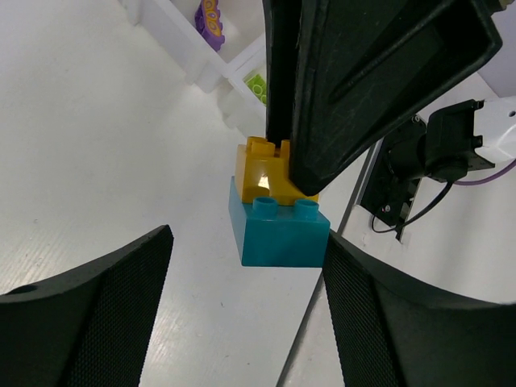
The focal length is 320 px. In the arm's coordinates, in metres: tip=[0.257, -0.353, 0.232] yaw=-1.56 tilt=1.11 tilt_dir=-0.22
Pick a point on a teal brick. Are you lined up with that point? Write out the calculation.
Teal brick: at (278, 230)
Going straight down, the gripper lands at: (244, 232)
Error right in the image ≈ -0.005 m (measured in the arm's xy plane; from this camera angle, the point appears right of the landing spot)
Error up in the image ≈ -0.001 m
Image right, in the arm's axes = (cos(yaw), sin(yaw)) = (cos(-1.56), sin(-1.56)) = (0.011, -1.000)
Image up, in the arm's axes = (-sin(yaw), cos(yaw)) = (1.000, 0.011)
Move = error right × image right + error up × image up = -0.005 × (0.011, -1.000) + (-0.001) × (1.000, 0.011) = (-0.001, 0.005) m
Goal = tip + move = (0.257, -0.353) + (-0.001, 0.005) = (0.256, -0.348) m
Distance to move = √((-0.001)² + 0.005²) = 0.005 m
Lined up (within 0.02 m)? 0.005 < 0.02, so yes
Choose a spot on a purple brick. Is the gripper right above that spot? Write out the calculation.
Purple brick: at (211, 18)
Going straight down, the gripper lands at: (244, 232)
Error right in the image ≈ 0.025 m (measured in the arm's xy plane; from this camera angle, the point appears left of the landing spot)
Error up in the image ≈ 0.257 m
Image right, in the arm's axes = (cos(yaw), sin(yaw)) = (cos(-1.56), sin(-1.56)) = (0.011, -1.000)
Image up, in the arm's axes = (-sin(yaw), cos(yaw)) = (1.000, 0.011)
Move = error right × image right + error up × image up = 0.025 × (0.011, -1.000) + 0.257 × (1.000, 0.011) = (0.257, -0.022) m
Goal = tip + move = (0.257, -0.353) + (0.257, -0.022) = (0.514, -0.375) m
Distance to move = √(0.257² + (-0.022)²) = 0.258 m
Lined up (within 0.02 m)? 0.258 ≥ 0.02, so no
